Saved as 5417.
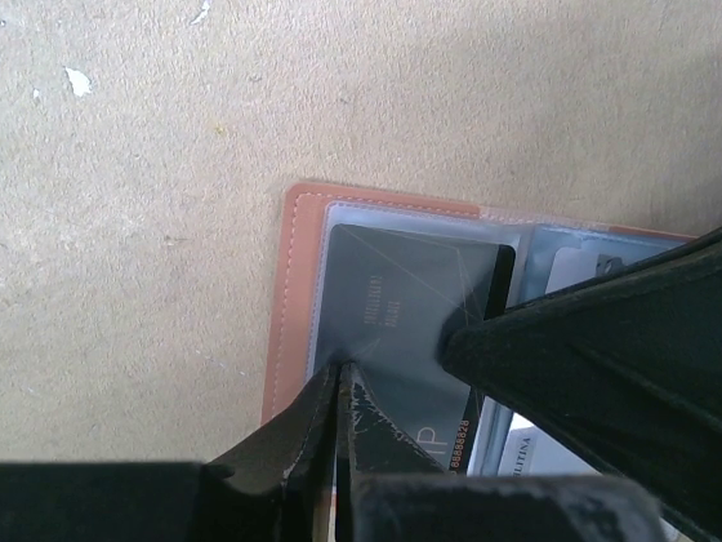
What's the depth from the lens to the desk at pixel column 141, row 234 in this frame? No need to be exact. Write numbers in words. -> six inches
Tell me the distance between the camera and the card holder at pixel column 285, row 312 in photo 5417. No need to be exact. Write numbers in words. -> six inches
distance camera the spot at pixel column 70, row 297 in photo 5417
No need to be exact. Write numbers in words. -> six inches
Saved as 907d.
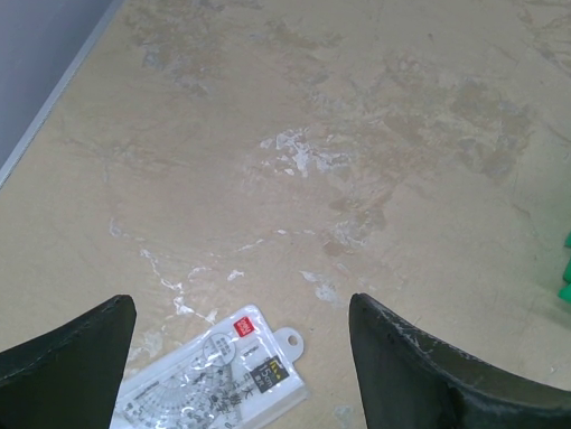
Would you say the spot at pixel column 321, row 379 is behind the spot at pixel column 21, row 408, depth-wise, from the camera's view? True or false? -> true
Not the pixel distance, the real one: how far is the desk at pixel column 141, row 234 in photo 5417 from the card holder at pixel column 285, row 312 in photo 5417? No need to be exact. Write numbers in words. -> two inches
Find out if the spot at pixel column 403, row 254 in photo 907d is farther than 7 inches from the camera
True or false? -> true
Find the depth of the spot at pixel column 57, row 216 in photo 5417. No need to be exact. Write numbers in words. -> five inches
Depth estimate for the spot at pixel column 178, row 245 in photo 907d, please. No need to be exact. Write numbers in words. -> fourteen inches
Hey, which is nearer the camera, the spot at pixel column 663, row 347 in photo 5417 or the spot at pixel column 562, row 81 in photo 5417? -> the spot at pixel column 663, row 347 in photo 5417
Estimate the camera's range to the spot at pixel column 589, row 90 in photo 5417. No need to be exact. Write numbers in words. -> six inches
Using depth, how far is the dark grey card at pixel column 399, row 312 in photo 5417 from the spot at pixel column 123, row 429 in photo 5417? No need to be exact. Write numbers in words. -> four inches
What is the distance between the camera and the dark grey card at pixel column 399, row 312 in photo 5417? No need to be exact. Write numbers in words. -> six inches
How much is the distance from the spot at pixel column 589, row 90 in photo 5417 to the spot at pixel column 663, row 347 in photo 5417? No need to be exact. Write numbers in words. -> three inches
